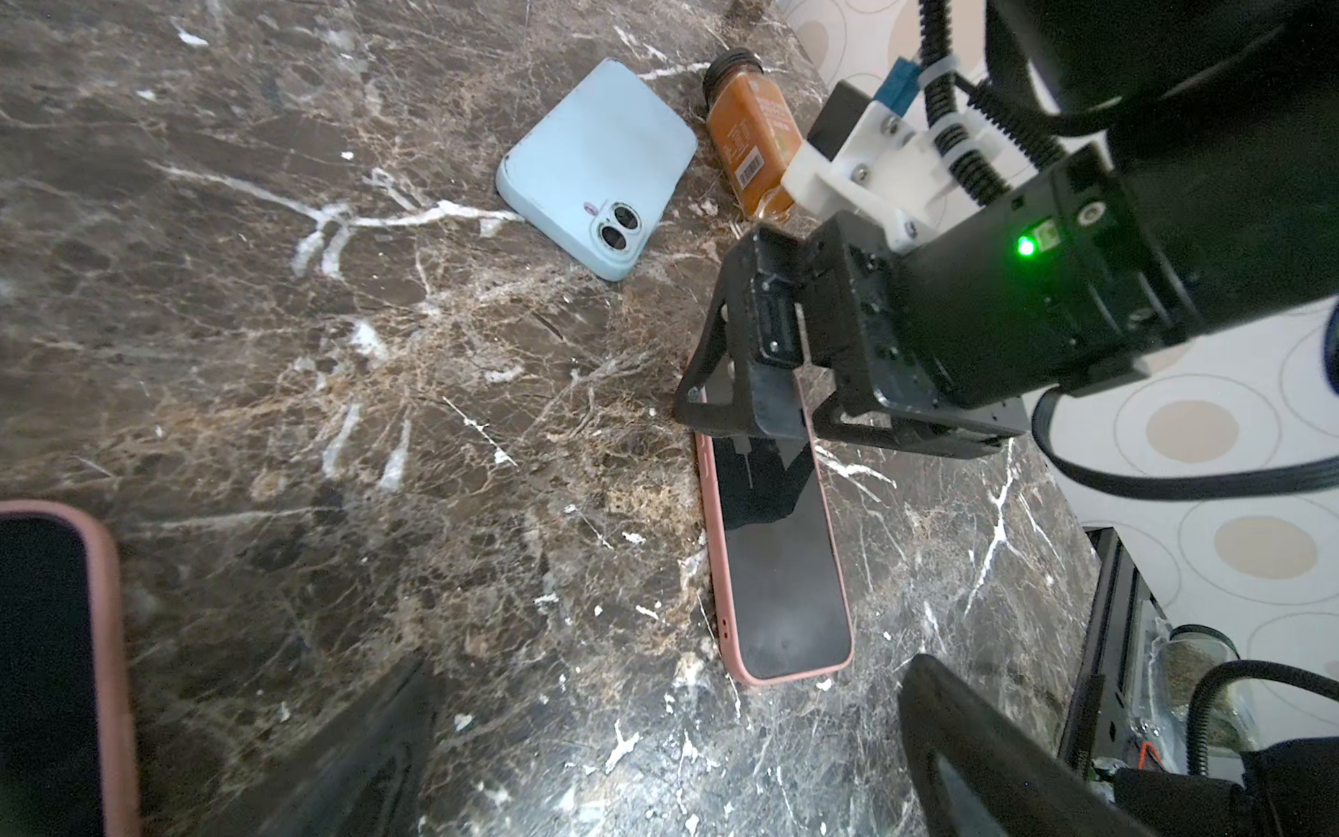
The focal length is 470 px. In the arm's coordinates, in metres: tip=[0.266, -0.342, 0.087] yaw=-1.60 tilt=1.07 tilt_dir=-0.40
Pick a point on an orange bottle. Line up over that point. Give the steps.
Orange bottle: pixel (750, 145)
Spot straight below the gripper: (528, 690)
Gap right in the image ≈ 0.098 m
Gap up in the image ≈ 0.296 m
Image right, in the arm's axes = (cos(yaw), sin(yaw)) = (cos(-1.60), sin(-1.60)) = (-0.029, -1.000)
Image up, in the arm's axes = (-sin(yaw), cos(yaw)) = (1.000, -0.029)
Move = gap right × image right + gap up × image up = 0.098 × (-0.029, -1.000) + 0.296 × (1.000, -0.029) = (0.293, -0.107) m
New position = tip + move = (0.266, -0.342) + (0.293, -0.107) = (0.559, -0.449) m
Length of the move = √(0.293² + (-0.107)²) = 0.312 m
Lined up before moving (within 0.02 m)? 0.312 ≥ 0.02, so no
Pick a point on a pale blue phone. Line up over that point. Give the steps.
Pale blue phone: pixel (593, 166)
Spot straight below the gripper: (528, 690)
Gap right in the image ≈ -0.001 m
Gap up in the image ≈ 0.225 m
Image right, in the arm's axes = (cos(yaw), sin(yaw)) = (cos(-1.60), sin(-1.60)) = (-0.029, -1.000)
Image up, in the arm's axes = (-sin(yaw), cos(yaw)) = (1.000, -0.029)
Move = gap right × image right + gap up × image up = -0.001 × (-0.029, -1.000) + 0.225 × (1.000, -0.029) = (0.225, -0.006) m
New position = tip + move = (0.266, -0.342) + (0.225, -0.006) = (0.491, -0.348) m
Length of the move = √(0.225² + (-0.006)²) = 0.225 m
Lined up before moving (within 0.02 m)? 0.225 ≥ 0.02, so no
